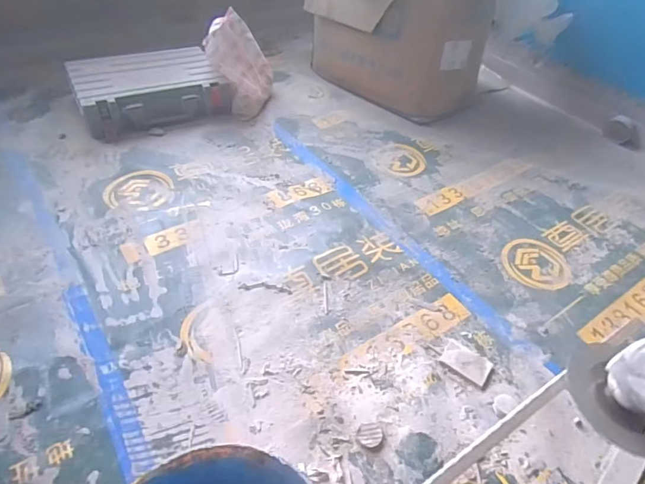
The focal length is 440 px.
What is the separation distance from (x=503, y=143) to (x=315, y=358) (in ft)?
3.259

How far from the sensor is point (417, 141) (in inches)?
53.97

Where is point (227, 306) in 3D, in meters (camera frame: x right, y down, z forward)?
(-0.191, 0.130, 0.897)

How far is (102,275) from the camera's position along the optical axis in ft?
3.036

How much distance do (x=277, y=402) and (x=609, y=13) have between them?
1.620 m

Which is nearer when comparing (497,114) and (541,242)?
(541,242)

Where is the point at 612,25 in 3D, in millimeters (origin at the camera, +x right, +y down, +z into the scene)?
(965, -722, 1481)

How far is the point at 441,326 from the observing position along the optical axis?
2.965 feet

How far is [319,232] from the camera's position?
1.070 metres

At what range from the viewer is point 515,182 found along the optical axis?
1284 millimetres

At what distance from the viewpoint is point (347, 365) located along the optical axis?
827 millimetres

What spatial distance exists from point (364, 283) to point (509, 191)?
575 mm

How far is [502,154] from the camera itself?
1374mm

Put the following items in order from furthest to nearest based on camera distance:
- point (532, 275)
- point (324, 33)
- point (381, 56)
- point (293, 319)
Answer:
1. point (324, 33)
2. point (381, 56)
3. point (532, 275)
4. point (293, 319)

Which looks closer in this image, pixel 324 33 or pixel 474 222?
pixel 474 222

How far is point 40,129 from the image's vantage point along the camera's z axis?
129.9 centimetres

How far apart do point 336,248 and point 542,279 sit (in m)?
0.477

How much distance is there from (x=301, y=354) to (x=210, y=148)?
2.381 feet

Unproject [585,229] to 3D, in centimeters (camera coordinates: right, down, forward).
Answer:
(68.7, -3.3, 115.9)

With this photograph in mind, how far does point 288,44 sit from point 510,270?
1.315 meters

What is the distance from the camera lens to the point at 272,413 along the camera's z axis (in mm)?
750

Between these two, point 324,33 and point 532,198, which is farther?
point 324,33

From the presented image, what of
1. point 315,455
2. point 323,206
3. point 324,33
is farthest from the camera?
point 324,33
